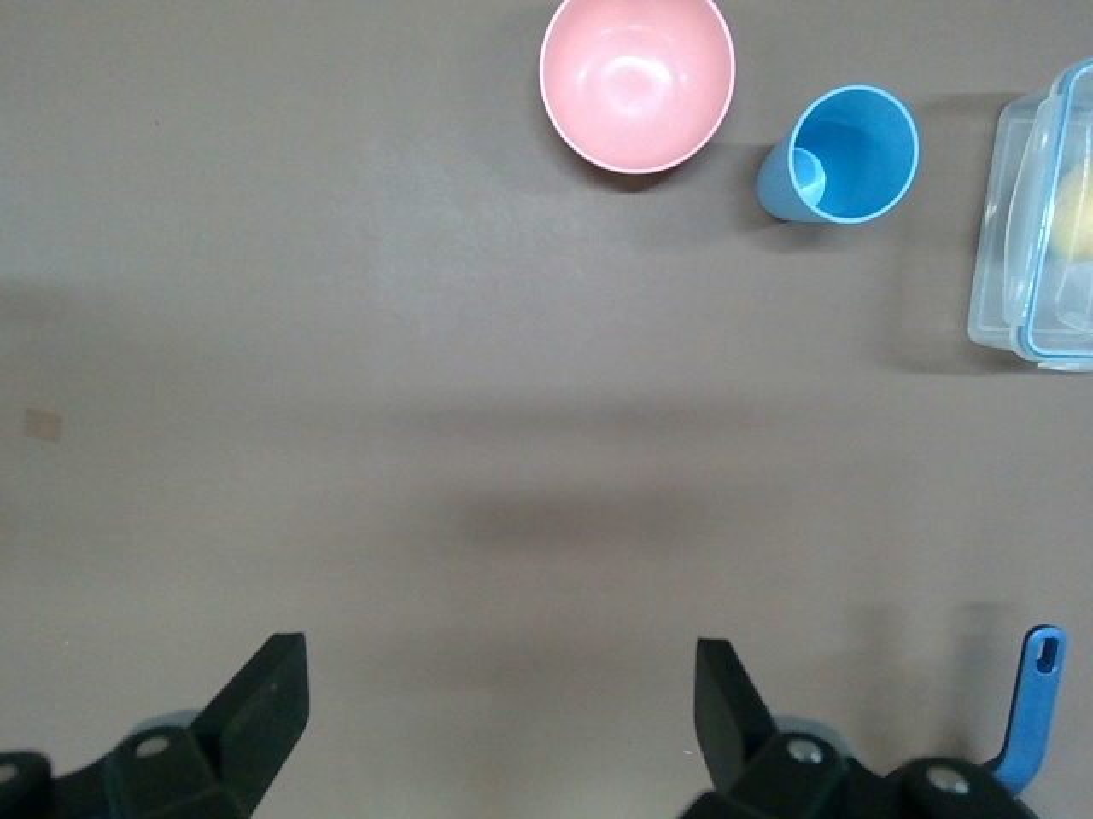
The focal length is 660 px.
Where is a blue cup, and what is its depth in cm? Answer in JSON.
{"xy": [844, 162], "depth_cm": 48.5}
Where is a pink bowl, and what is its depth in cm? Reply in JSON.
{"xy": [636, 72], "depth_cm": 49.3}
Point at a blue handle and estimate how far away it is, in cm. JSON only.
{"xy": [1015, 766], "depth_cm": 51.5}
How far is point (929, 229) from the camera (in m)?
0.529
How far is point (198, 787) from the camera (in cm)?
9.6
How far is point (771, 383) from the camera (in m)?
0.547
